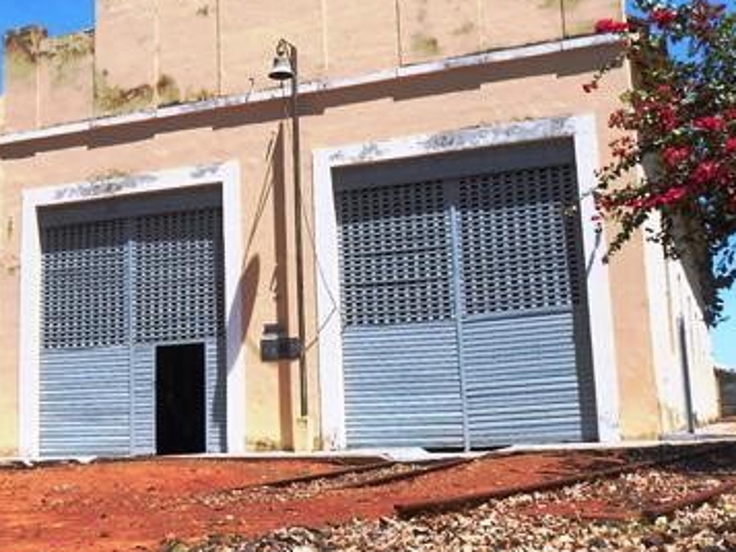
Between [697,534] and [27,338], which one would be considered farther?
[27,338]

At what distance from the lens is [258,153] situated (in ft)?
57.5

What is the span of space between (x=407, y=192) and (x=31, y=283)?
713 cm

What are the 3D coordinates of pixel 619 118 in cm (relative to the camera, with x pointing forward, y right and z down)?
(1182, 268, -169)

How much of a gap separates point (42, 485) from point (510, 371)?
6.79m

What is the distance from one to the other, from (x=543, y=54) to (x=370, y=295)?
4.43 m

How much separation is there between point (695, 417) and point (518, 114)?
643 centimetres

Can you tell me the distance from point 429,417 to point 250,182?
4751mm

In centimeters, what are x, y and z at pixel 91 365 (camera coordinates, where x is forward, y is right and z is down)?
(1845, -478, 156)

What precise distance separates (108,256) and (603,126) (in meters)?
8.62

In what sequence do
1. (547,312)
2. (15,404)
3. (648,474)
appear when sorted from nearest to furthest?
1. (648,474)
2. (547,312)
3. (15,404)

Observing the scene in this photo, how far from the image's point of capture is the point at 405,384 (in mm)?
16524

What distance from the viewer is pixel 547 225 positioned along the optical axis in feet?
52.5

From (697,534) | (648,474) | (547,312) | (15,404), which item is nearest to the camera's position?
(697,534)

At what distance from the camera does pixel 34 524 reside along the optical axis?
33.2 feet

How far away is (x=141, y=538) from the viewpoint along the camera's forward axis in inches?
341

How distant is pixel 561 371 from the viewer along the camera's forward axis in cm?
1576

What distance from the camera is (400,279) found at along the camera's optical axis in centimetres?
1668

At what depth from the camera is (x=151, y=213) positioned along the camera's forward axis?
18.4 m

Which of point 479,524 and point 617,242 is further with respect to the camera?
point 617,242

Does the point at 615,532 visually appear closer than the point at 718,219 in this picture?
Yes

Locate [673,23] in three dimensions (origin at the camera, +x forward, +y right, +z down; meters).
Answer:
(11.77, 3.24, -2.69)

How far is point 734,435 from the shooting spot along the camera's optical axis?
1611 centimetres
